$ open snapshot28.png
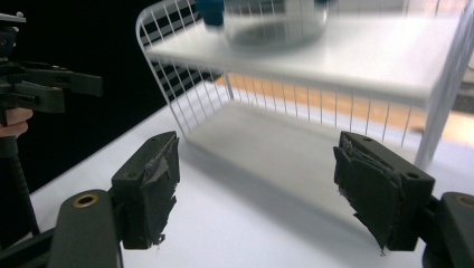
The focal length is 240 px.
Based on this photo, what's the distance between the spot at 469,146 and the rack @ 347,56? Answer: 11.0 inches
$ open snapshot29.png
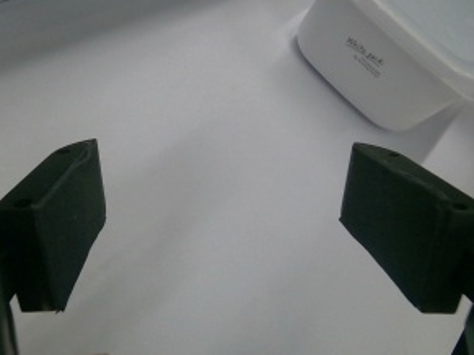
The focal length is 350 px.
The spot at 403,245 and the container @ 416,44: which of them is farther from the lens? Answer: the container @ 416,44
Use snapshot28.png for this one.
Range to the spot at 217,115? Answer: 21.9 inches
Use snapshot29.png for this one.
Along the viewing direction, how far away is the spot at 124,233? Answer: 6.2 inches
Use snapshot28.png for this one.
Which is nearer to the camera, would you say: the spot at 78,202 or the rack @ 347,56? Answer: the spot at 78,202
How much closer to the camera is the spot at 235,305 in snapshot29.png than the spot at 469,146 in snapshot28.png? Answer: 7.5 inches
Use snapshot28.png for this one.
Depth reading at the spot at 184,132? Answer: 21.7 inches
